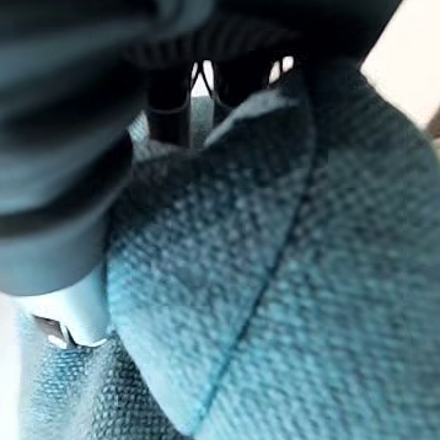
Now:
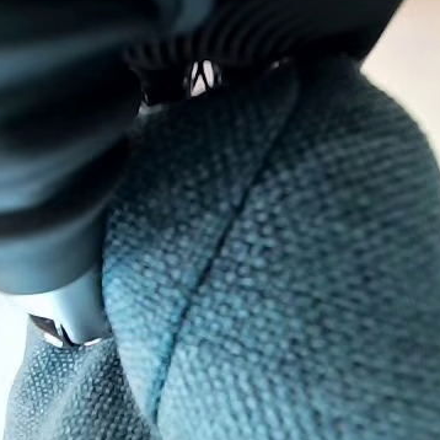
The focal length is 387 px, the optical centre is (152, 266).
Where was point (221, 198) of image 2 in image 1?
moved
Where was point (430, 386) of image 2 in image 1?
moved
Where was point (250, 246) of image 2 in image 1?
moved
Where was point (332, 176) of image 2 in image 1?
moved
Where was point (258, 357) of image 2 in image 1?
moved
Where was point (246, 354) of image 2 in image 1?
moved
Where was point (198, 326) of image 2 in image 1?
moved
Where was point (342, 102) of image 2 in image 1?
on the gripper
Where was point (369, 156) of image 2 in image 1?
moved
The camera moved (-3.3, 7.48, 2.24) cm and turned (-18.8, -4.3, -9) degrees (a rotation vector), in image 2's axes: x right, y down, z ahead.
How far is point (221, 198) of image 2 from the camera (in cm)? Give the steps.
Match in image 1: it moved, so can't triangulate
Depth by eye ≈ 6.3 cm
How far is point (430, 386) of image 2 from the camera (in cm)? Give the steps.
Match in image 1: it moved, so can't triangulate
Depth by eye ≈ 5.7 cm
